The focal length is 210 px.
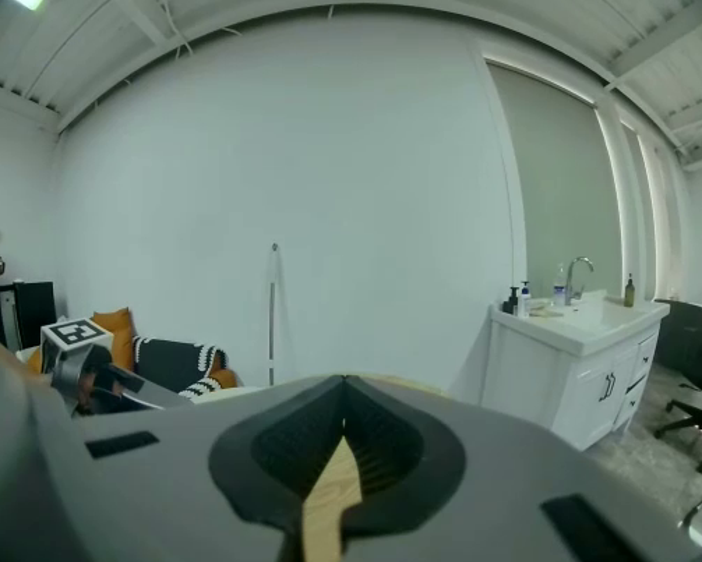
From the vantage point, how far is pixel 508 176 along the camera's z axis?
830mm

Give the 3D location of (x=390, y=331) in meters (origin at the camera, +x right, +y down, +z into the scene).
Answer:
(0.171, 0.221, 0.906)

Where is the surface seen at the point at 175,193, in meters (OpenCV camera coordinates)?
(-0.944, -0.466, 0.884)

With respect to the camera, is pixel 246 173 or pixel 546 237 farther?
pixel 546 237

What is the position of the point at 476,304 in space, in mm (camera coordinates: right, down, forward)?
(578, 112, 886)

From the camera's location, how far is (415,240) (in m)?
0.87

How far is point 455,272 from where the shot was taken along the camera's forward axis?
2.878 feet

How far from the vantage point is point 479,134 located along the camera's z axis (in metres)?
0.82

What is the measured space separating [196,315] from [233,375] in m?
0.36

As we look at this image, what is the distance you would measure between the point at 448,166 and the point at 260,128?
91.9 cm

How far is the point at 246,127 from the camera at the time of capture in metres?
0.85

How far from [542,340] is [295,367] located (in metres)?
1.01

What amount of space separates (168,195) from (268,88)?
2.594 feet

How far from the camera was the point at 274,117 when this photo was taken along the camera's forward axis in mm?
840

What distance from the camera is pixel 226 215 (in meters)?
0.89

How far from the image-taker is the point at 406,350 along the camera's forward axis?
0.91 metres

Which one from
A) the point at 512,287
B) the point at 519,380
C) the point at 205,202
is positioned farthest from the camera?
the point at 205,202

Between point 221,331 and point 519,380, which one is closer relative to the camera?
point 519,380

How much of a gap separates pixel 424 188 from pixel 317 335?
2.642 ft

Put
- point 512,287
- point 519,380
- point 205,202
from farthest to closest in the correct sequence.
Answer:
1. point 205,202
2. point 512,287
3. point 519,380

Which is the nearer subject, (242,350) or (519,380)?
(519,380)

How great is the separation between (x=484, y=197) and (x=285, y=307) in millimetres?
1050

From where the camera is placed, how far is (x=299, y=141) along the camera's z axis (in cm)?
84.9
